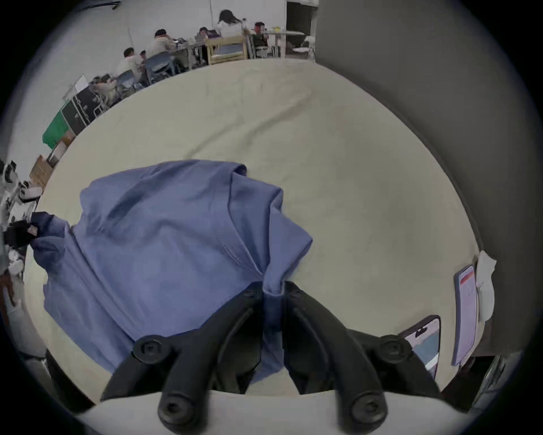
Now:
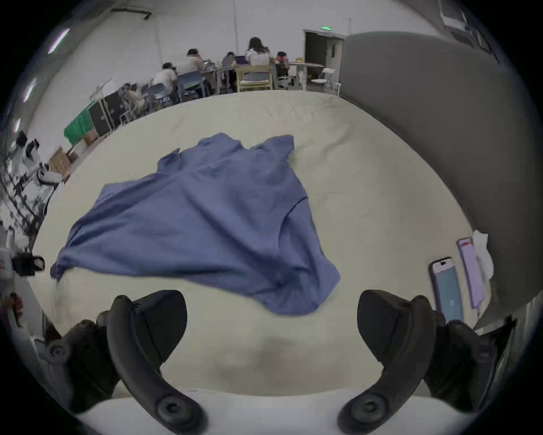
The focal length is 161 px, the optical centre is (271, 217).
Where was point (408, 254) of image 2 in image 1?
[357, 325]
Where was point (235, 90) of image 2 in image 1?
[208, 65]
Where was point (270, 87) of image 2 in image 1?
[244, 58]
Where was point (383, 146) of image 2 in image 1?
[356, 116]
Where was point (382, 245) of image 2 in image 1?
hidden
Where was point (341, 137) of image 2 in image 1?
[289, 107]
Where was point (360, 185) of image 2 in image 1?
[292, 190]
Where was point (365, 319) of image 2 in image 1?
on the gripper
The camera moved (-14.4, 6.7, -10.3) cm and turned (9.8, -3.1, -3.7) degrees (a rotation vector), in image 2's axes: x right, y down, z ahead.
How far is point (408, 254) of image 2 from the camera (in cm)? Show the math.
In image 1: (357, 325)
Lens distortion: too large to triangulate
Depth by eye ≈ 19.7 cm
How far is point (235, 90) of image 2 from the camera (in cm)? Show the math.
In image 1: (208, 65)
Lens distortion: too large to triangulate
Depth by eye ≈ 324.8 cm
